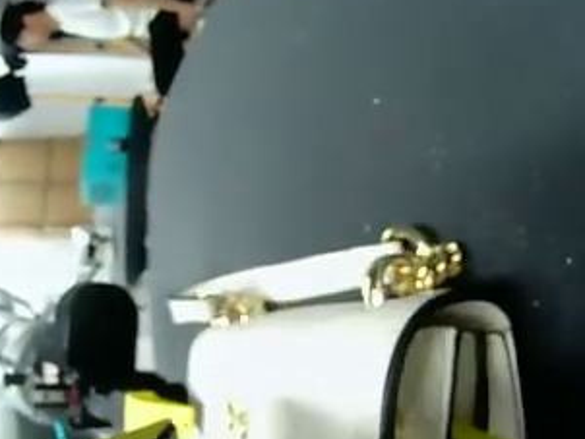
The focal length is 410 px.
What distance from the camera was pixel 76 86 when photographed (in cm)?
311.1

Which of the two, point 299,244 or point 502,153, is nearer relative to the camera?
point 502,153

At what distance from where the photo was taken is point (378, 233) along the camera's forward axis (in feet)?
0.530

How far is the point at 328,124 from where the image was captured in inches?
7.94

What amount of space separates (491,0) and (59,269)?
317.3cm

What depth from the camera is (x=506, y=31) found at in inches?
4.28

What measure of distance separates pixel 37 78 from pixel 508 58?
3.819 meters

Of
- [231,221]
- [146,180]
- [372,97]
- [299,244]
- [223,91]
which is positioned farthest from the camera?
[146,180]

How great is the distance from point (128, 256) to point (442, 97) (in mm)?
1302

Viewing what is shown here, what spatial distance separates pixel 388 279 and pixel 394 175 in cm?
4.6

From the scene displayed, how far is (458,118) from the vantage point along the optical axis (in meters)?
0.128

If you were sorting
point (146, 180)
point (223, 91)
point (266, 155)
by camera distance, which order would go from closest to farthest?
point (266, 155) < point (223, 91) < point (146, 180)

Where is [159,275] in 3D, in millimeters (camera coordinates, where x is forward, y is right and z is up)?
(612, -207, -84)

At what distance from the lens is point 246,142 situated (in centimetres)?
30.1

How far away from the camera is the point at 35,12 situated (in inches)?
57.16

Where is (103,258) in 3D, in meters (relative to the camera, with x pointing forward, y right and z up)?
(1.822, -0.907, -0.166)

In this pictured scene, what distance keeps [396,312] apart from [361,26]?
0.460ft

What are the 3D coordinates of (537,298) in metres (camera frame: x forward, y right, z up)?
(0.097, 0.067, -0.020)

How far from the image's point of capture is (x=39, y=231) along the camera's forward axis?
8.854 feet

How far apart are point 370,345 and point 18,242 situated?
10.700 ft

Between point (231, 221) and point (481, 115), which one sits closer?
point (481, 115)

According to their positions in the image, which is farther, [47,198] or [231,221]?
[47,198]

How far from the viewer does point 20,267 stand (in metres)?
2.567
